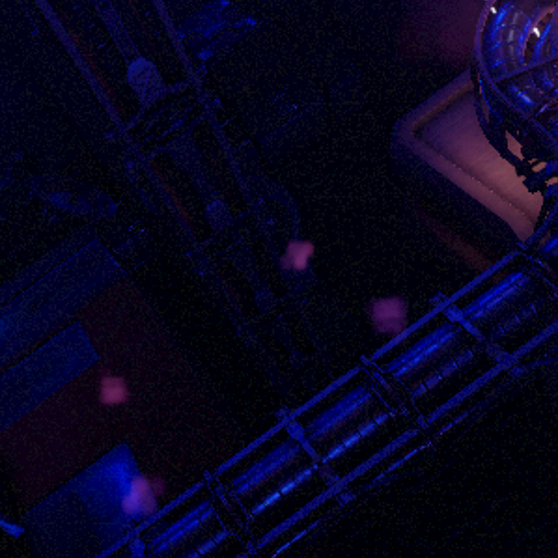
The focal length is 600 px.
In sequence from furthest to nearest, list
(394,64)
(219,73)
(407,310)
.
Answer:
(219,73) > (394,64) > (407,310)

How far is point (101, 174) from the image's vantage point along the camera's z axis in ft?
184

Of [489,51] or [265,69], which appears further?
[265,69]

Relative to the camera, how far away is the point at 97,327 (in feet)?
105

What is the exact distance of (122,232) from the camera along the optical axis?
5618 centimetres

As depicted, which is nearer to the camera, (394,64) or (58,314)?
(58,314)

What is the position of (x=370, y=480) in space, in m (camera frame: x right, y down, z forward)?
(2.27, 5.15, 14.72)

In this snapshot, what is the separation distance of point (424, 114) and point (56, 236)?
37985mm

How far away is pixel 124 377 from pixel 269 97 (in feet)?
122

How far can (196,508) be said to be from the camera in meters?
14.7

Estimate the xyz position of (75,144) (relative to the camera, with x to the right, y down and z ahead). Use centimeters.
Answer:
(-1924, -1215, 5668)

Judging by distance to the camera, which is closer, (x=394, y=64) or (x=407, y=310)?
(x=407, y=310)

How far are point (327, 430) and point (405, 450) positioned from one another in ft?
6.63

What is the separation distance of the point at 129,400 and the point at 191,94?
17.4 meters

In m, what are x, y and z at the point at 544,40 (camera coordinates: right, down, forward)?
(8.52, -7.55, 21.56)

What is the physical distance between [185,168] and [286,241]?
1875cm

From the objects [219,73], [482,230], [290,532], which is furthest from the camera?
[219,73]

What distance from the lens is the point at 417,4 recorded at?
35007 millimetres

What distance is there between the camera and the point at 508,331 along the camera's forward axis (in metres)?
15.6

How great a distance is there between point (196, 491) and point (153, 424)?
13550 millimetres

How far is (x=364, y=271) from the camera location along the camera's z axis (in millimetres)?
52396

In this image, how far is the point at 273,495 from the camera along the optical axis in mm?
14535

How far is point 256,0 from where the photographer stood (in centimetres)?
6134
